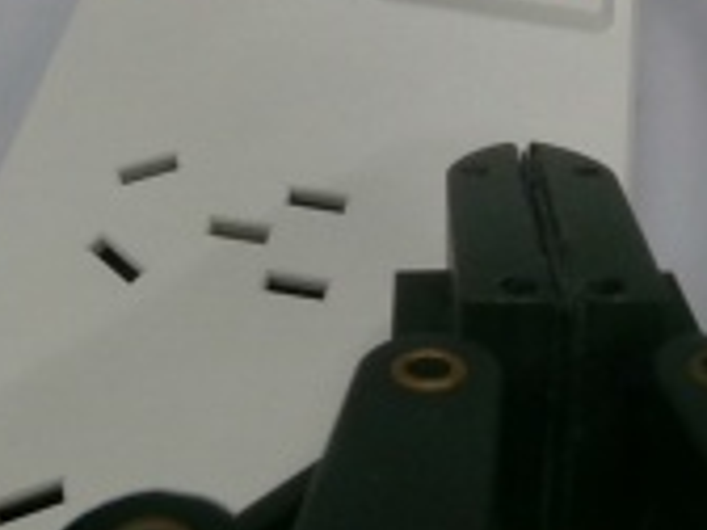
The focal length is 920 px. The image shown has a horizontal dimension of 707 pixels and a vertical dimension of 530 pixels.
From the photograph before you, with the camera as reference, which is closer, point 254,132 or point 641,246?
point 641,246

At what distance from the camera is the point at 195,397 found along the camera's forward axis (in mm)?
112

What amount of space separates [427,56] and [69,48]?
0.052m

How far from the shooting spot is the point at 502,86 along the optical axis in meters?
0.133

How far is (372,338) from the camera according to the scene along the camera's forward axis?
0.379ft

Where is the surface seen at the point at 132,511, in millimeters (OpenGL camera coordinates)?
(-14, -16, -64)

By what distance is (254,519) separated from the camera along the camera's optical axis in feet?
0.216

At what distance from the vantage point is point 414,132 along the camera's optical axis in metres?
0.129

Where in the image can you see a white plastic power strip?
(338, 216)

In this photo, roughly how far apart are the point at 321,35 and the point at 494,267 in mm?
65

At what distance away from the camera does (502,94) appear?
132 mm

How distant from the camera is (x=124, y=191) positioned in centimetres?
12.4

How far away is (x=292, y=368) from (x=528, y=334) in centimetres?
4.3

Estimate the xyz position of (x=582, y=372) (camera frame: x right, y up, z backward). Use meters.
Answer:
(0.020, -0.009, -0.078)

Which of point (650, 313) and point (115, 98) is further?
point (115, 98)

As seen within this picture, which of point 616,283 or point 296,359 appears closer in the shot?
point 616,283

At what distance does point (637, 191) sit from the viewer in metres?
0.153

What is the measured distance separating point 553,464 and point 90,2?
10.0cm
